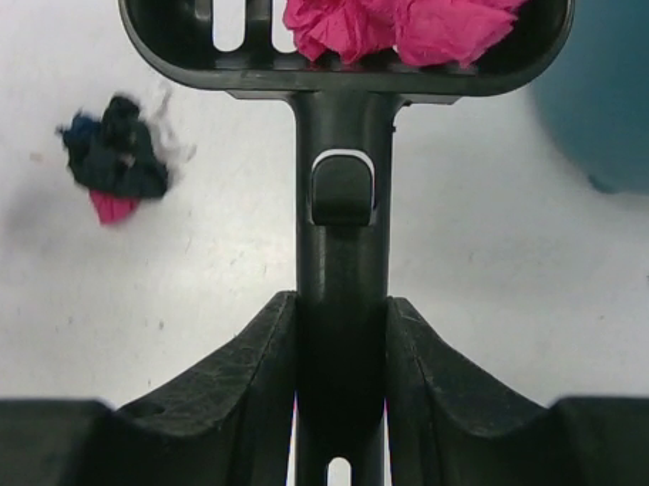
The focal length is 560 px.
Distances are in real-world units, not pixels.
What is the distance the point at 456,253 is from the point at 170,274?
235mm

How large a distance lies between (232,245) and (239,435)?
1.326 feet

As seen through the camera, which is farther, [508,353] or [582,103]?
[508,353]

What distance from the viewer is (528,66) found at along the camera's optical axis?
11.8 cm

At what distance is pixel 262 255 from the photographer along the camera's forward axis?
46.4cm

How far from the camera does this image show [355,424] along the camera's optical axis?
13.0cm

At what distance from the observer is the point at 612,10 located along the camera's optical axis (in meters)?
0.257

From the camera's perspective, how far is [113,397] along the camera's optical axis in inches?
18.20

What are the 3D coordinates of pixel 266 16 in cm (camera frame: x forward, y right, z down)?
(14.0, -1.4, -5.7)

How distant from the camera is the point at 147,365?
0.463 m

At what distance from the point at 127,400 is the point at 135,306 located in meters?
0.075

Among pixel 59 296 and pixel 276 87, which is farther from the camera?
pixel 59 296

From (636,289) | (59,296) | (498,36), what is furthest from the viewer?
(59,296)

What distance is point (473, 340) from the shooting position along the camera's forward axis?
43.9cm

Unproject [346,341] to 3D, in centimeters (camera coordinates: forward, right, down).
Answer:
(12.8, 0.5, 2.2)

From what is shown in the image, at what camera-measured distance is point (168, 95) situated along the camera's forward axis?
488 millimetres

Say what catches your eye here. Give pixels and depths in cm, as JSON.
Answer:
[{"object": "scoop", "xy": [343, 130], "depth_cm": 12.2}]

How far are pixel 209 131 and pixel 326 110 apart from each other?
14.87 inches
